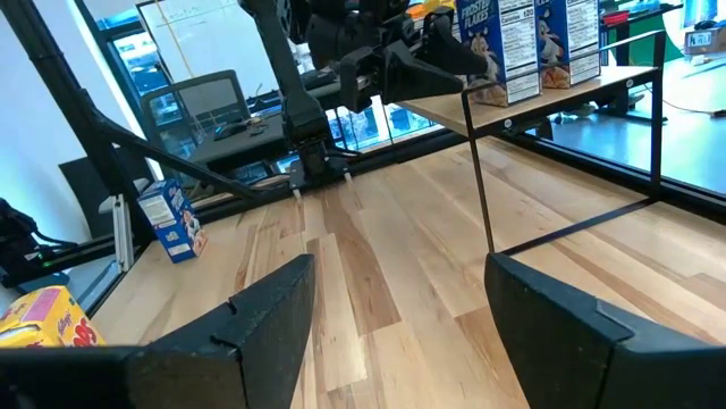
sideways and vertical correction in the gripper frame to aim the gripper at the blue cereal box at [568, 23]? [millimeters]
175 millimeters to the right; 95 millimeters up
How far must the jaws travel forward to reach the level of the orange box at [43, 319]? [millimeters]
131 millimeters
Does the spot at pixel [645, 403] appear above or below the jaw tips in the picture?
below
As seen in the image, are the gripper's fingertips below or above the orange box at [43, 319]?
above
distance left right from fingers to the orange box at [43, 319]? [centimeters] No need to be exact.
26 centimeters to the left
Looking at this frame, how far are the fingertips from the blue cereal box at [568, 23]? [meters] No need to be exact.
0.35 meters
